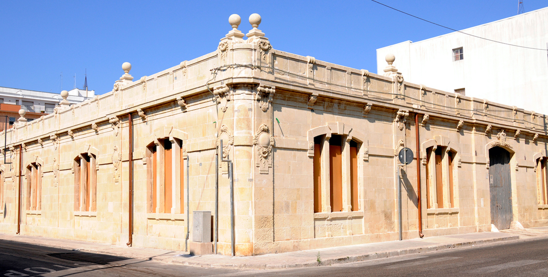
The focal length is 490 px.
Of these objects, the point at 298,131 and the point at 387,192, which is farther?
the point at 387,192

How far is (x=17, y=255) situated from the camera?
1562cm

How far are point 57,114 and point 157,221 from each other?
11.8 m

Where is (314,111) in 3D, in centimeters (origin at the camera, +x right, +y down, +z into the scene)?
(132, -87, 1566)

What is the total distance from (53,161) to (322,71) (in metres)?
16.6

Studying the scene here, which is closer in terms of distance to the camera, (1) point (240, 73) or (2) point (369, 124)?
(1) point (240, 73)

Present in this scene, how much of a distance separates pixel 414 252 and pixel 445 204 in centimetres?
627

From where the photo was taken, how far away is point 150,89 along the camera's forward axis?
1772 cm

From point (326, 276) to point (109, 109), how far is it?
13532mm

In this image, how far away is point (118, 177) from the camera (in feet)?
63.5

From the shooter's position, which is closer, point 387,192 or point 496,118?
point 387,192

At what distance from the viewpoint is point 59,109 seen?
25.3 metres

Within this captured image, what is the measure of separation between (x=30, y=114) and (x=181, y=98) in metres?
47.2

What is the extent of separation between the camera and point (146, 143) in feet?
58.5

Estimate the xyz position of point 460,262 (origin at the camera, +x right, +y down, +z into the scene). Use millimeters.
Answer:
(4499, 3001, 11734)

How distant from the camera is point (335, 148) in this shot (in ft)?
54.3

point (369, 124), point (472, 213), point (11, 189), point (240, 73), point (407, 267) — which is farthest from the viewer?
point (11, 189)

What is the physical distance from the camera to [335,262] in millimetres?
12656

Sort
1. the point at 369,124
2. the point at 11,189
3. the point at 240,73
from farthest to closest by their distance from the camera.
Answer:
the point at 11,189
the point at 369,124
the point at 240,73

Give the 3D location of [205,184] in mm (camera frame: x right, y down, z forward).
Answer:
(-2095, 1407, 14852)

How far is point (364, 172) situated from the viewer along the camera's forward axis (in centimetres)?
1688

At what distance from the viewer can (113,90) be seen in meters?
19.9

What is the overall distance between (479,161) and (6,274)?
19.1 meters
